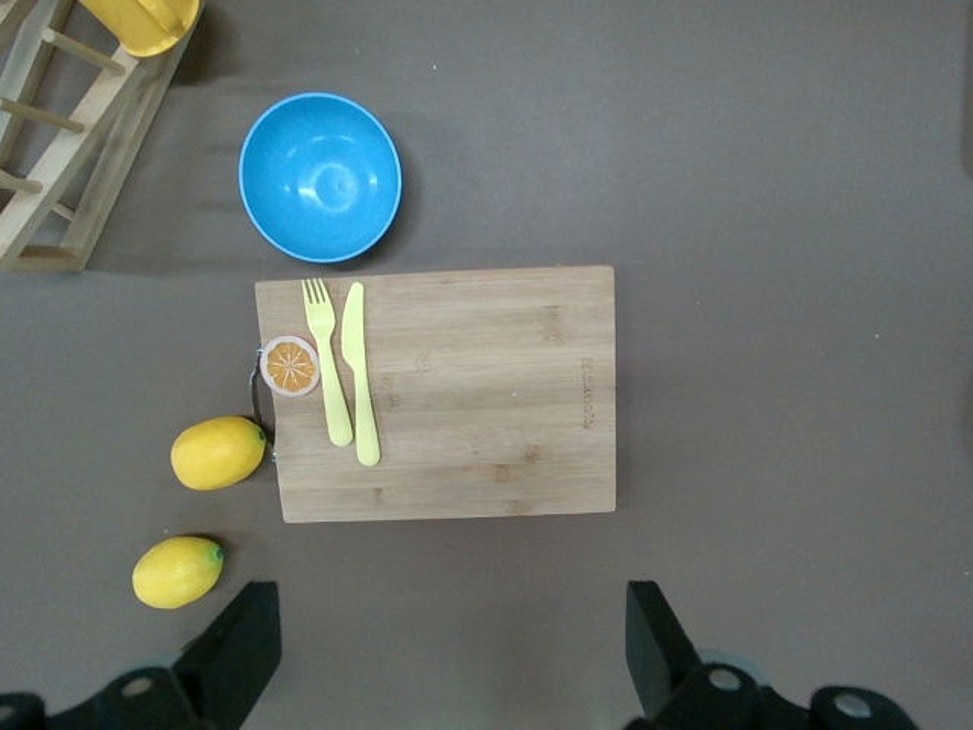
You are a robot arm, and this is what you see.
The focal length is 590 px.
What's the blue bowl at (320, 160)'s width?
13.1 cm
Looking at the picture, what's the actual width of the orange-slice disc at (289, 361)?
5.5 cm
So how far away from us is the orange-slice disc at (289, 361) in this picture?
55.0 cm
